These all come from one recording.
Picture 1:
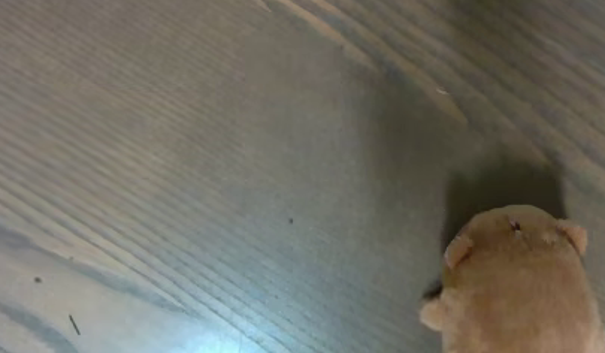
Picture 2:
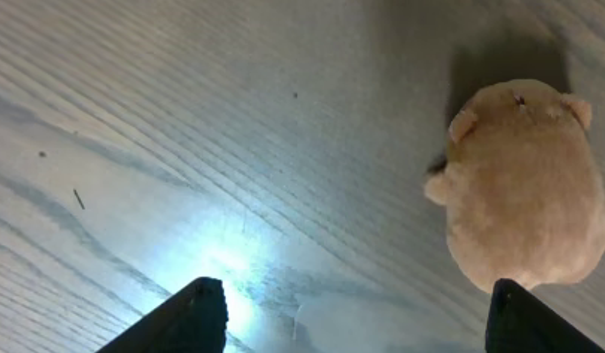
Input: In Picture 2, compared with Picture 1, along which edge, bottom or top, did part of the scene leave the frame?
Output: Top
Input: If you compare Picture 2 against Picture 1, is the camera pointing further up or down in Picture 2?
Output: Down
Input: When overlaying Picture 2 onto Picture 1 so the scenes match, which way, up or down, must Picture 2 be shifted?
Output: Down
